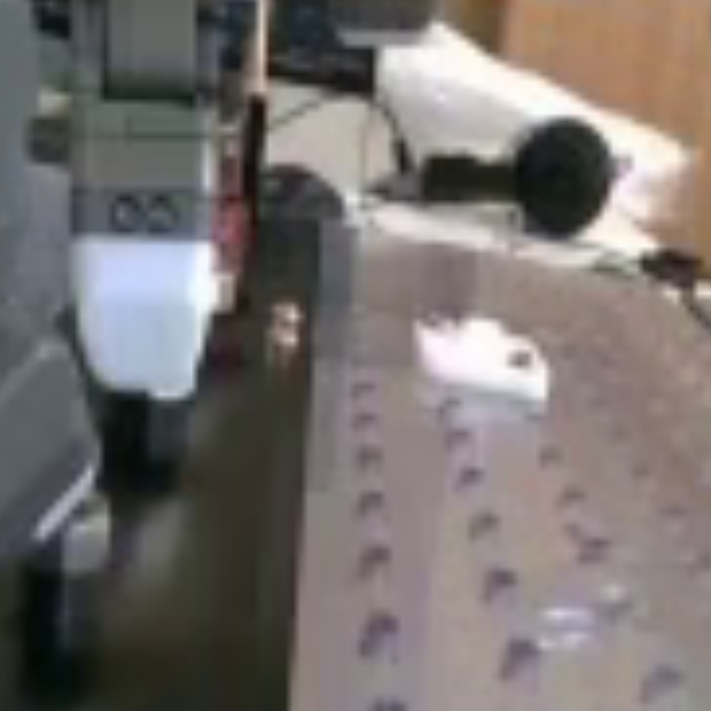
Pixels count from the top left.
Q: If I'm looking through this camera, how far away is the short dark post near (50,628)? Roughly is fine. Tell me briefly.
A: The range from the camera to the short dark post near (50,628) is 15 cm.
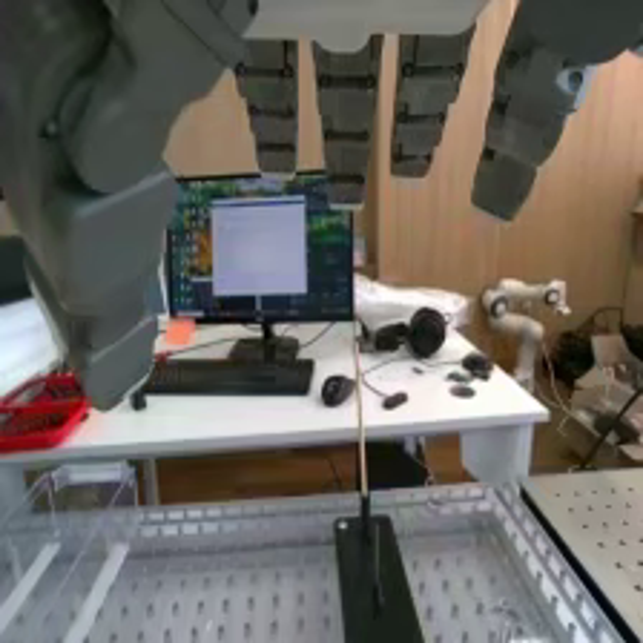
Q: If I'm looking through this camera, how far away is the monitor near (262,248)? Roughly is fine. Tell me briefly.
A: The range from the camera to the monitor near (262,248) is 112 cm.
